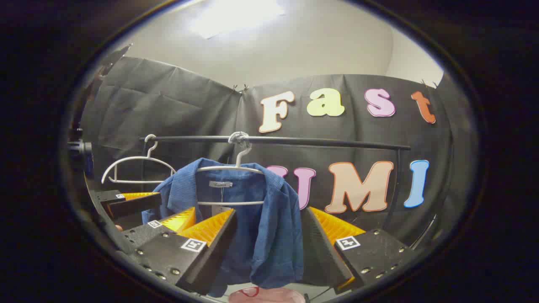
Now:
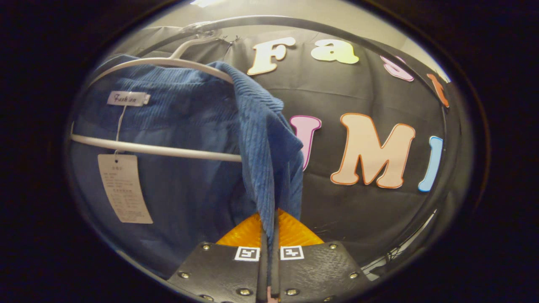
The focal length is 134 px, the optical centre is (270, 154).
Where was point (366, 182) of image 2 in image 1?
[353, 209]
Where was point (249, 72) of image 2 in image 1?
[260, 130]
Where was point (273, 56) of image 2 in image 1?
[277, 114]
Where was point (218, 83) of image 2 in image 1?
[257, 174]
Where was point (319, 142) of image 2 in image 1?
[315, 185]
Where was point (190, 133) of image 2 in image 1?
[248, 197]
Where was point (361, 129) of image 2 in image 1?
[344, 174]
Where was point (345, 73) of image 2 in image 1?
[333, 126]
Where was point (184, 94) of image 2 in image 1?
[245, 180]
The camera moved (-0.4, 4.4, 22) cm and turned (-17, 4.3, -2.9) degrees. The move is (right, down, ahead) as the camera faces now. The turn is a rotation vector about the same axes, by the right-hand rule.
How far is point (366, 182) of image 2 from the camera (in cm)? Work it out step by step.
Match in image 1: (353, 209)
Lens distortion: too large to triangulate
Estimated depth: about 40.7 cm
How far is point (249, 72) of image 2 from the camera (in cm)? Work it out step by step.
Match in image 1: (260, 130)
Lens distortion: too large to triangulate
Estimated depth: about 60.2 cm
